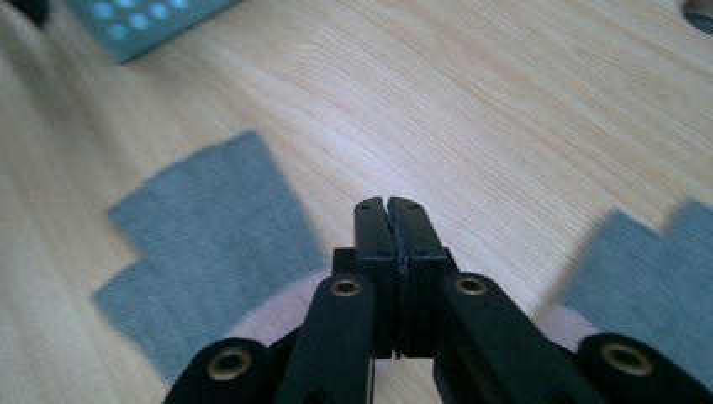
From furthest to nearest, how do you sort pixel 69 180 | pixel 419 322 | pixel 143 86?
pixel 143 86
pixel 69 180
pixel 419 322

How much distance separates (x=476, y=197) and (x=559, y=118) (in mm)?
79

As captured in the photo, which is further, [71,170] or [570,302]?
[71,170]

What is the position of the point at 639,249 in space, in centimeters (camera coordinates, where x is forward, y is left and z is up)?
(18.0, -14.1, -2.4)

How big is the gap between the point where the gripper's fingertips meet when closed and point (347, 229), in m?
0.084

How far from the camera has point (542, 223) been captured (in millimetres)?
193

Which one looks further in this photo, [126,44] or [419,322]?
[126,44]

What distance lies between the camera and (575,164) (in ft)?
0.684

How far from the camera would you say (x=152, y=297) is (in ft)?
0.587

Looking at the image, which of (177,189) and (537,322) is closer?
(537,322)

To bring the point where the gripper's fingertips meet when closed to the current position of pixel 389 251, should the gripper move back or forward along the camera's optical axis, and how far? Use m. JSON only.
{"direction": "back", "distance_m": 0.034}

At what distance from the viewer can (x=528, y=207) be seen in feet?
0.648

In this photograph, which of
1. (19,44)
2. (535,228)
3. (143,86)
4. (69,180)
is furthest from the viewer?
(19,44)

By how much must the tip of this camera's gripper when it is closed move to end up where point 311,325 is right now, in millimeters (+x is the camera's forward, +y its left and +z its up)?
(-53, 16, -14)

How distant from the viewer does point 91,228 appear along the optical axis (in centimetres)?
19.9

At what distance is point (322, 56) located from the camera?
0.829 ft

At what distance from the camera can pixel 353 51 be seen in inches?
10.01

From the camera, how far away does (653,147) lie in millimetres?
211

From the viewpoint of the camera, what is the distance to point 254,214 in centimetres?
19.3

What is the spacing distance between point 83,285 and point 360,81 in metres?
0.196

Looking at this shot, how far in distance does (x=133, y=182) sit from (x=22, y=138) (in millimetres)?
87

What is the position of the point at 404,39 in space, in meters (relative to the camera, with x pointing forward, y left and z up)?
(0.259, -0.034, 0.115)

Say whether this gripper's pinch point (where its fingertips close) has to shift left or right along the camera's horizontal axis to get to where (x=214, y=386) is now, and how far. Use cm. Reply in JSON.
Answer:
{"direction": "left", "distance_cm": 2.9}

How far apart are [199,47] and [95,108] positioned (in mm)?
80

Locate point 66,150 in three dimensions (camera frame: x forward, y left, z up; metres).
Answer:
(0.223, 0.178, 0.031)

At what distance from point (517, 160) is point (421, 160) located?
55 millimetres

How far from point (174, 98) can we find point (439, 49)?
0.599 feet
